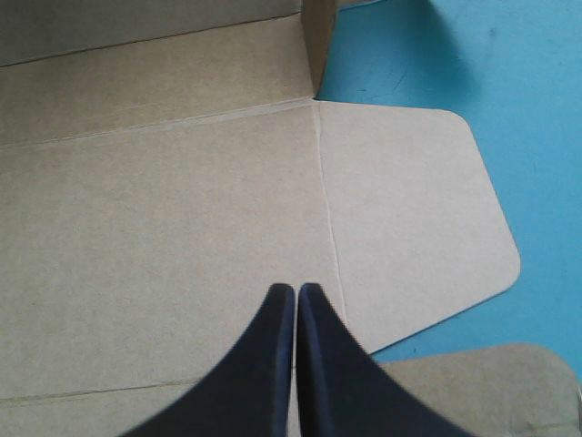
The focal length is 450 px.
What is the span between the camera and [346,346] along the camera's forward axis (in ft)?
0.286

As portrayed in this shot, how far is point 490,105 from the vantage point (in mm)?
301

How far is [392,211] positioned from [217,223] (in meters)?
0.107

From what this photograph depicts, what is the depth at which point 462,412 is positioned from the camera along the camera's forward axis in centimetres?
21.0

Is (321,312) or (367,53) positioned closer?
(321,312)

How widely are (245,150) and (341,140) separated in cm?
6.6

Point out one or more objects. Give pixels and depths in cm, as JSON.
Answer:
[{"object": "flat lid panel", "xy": [165, 201], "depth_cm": 29.2}]

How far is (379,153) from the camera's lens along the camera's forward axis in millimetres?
292

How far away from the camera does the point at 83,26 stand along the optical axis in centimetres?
37.2

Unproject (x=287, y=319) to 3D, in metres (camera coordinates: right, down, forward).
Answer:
(0.000, 0.026, 0.097)

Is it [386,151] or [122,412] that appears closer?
[122,412]

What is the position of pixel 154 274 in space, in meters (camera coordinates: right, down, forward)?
(-0.080, 0.045, 0.266)

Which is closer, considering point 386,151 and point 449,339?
point 449,339

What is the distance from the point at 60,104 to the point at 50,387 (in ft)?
0.698

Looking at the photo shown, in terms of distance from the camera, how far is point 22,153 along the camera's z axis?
33.0 cm

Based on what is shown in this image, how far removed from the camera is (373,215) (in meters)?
0.269

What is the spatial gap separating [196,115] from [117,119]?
6.0 centimetres

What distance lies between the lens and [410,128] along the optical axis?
299mm
